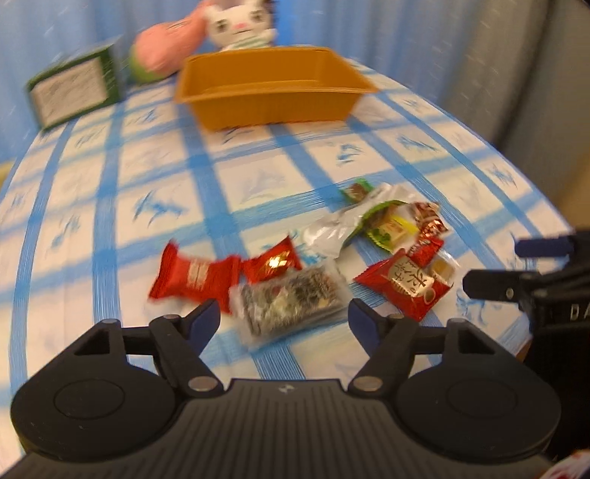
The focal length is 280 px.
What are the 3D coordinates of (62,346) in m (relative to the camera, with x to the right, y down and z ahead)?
(-0.193, 0.091, 0.163)

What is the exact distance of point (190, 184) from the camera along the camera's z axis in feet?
0.947

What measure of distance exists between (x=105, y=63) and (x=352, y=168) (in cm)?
48.7

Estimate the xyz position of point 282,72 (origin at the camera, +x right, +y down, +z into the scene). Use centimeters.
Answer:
(-2.1, -30.7, 45.5)

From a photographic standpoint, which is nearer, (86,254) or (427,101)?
(86,254)

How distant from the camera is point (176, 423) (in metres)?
0.045

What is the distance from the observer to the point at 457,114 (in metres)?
1.051

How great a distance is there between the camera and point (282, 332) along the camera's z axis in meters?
0.186

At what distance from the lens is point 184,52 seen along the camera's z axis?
0.479 m

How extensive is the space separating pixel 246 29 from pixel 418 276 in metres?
0.525

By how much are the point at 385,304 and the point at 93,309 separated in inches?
9.60

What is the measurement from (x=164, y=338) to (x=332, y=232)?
180mm

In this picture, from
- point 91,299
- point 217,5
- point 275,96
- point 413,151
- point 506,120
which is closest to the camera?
point 91,299

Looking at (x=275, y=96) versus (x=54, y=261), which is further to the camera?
(x=275, y=96)

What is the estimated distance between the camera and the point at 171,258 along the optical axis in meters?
0.191

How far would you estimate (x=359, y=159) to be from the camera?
331 millimetres

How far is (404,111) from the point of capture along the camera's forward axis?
0.436 metres
